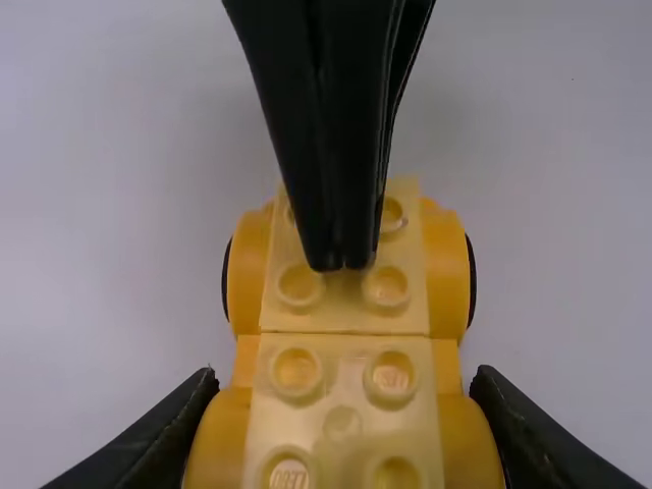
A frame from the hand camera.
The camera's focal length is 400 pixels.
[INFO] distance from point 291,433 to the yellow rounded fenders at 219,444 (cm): 1.4
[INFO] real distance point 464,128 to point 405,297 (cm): 10.6
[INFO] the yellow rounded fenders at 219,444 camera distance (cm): 6.7
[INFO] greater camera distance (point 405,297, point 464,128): point 464,128
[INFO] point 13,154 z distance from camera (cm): 17.1
